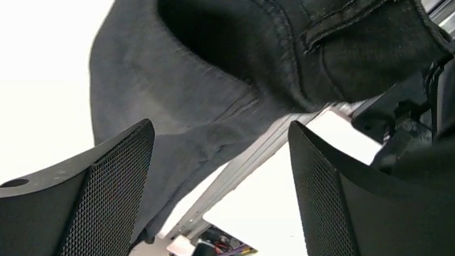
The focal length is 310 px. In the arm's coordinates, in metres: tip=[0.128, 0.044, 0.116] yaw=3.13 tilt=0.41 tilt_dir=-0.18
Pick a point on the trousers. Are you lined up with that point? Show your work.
Trousers: pixel (196, 50)
Where the gripper would land: (287, 7)
Offset right in the image ≈ -0.064 m
Offset up in the image ≈ -0.042 m
Image right, in the arm's axes = (cos(yaw), sin(yaw)) = (cos(3.13), sin(3.13)) = (-1.000, 0.012)
Image up, in the arm's axes = (-sin(yaw), cos(yaw)) = (-0.012, -1.000)
Move = offset right × image right + offset up × image up = -0.064 × (-1.000, 0.012) + (-0.042) × (-0.012, -1.000) = (0.065, 0.041) m
New position = tip + move = (0.128, 0.044) + (0.065, 0.041) = (0.193, 0.085) m
Distance to move = √(0.065² + 0.041²) = 0.077 m
Lined up (within 0.02 m)? 0.077 ≥ 0.02, so no
